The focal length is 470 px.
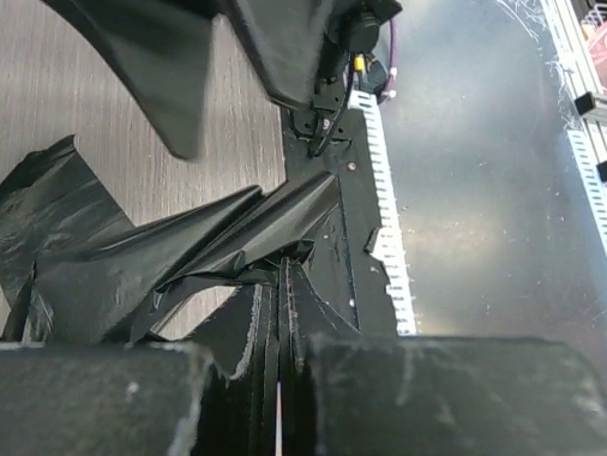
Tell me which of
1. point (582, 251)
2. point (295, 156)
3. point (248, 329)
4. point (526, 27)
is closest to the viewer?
point (248, 329)

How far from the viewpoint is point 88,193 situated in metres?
0.390

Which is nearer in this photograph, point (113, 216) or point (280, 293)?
point (280, 293)

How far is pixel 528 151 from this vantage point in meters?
0.652

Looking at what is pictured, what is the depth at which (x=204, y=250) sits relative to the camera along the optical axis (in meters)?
0.130

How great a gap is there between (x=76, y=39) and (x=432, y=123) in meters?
0.413

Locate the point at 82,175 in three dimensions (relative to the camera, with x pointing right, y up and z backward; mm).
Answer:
(-189, 44, -392)

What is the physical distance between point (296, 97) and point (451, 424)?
13.2 centimetres

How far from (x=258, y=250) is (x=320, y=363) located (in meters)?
0.092

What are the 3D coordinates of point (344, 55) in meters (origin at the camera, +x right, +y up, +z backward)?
(0.043, 0.180, -0.487)

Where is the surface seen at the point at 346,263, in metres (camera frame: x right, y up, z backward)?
(0.042, -0.035, -0.476)

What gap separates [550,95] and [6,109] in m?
0.719

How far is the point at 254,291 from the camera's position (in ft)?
0.364

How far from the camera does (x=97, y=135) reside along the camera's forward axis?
1.344ft

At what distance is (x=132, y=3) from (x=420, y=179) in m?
0.408

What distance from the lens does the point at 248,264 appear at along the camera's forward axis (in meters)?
0.127

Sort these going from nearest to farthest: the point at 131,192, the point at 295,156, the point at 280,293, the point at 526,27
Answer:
1. the point at 280,293
2. the point at 131,192
3. the point at 295,156
4. the point at 526,27

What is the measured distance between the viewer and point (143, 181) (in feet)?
1.357

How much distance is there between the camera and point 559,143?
689 mm

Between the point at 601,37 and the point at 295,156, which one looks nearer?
the point at 295,156

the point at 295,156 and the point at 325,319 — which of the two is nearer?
the point at 325,319

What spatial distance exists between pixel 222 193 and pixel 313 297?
13.68 inches

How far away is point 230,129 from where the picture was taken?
1.538ft
